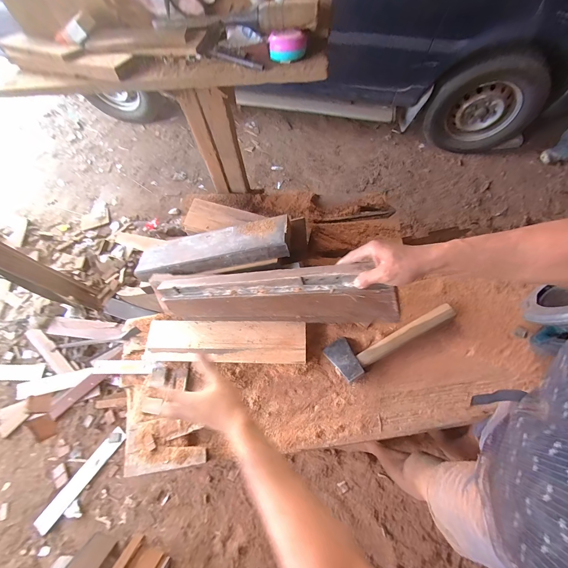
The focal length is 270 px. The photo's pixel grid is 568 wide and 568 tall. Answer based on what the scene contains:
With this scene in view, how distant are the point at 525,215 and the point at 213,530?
2379 millimetres

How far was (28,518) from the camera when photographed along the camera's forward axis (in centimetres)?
117.4

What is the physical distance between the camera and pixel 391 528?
107.5 cm

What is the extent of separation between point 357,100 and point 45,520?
2.70 meters

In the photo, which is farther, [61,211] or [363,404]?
[61,211]

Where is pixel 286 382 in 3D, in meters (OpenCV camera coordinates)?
(0.006, 0.264, 0.736)

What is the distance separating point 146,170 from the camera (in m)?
2.03

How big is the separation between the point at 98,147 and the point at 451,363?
268.6cm

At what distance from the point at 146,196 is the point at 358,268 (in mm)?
1978

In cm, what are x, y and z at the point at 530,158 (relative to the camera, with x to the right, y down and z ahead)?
(159.5, -81.4, 178.2)

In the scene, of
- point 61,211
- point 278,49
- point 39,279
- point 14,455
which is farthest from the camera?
point 61,211

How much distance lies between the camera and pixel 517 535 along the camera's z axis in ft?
0.87

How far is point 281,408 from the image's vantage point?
71.5 cm

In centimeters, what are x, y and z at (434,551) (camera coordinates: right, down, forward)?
(55.9, 99.5, 102.2)

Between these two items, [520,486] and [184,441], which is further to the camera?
[184,441]

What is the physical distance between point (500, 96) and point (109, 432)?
2.61 m

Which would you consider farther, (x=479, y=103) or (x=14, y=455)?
(x=479, y=103)

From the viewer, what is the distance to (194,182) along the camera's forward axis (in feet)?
6.47

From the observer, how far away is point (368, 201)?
42.38 inches

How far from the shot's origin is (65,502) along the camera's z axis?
3.867ft

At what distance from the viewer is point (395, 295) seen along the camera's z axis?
18.28 inches

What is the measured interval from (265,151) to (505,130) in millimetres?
1530

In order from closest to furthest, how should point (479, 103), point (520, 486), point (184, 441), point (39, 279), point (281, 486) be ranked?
point (520, 486)
point (281, 486)
point (184, 441)
point (39, 279)
point (479, 103)
